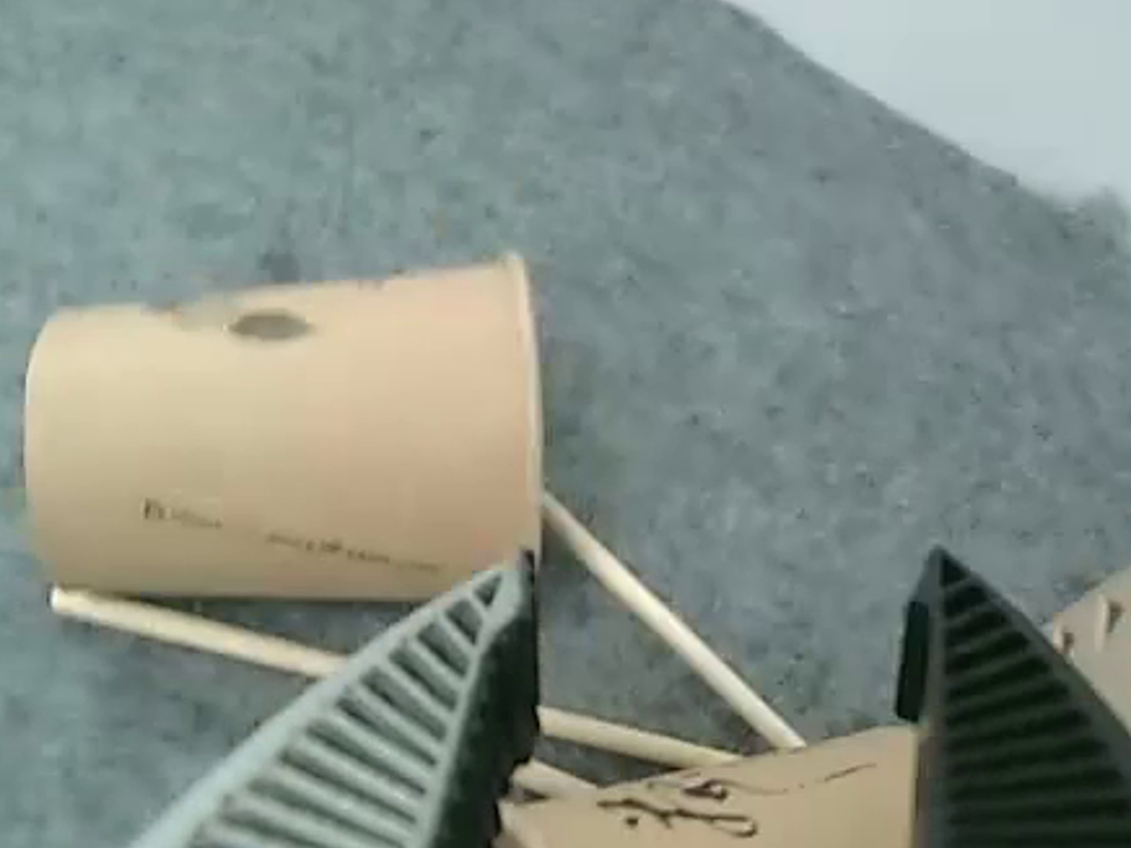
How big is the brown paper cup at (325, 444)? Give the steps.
True size ≈ 8.7 cm
Edge pixels: (26, 481), (539, 418)
Size in the image = √((539 − 26)² + (481 − 418)²) = 517 px
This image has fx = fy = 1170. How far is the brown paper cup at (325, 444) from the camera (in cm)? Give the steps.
Distance from the camera = focal length × true size ÷ size in the image = 1170 × 8.7 ÷ 517 = 19.7 cm
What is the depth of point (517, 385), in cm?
21.4
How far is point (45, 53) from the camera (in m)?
0.302
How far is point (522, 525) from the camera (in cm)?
21.2
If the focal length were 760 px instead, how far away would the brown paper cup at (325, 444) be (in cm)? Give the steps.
Distance from the camera = focal length × true size ÷ size in the image = 760 × 8.7 ÷ 517 = 12.8 cm
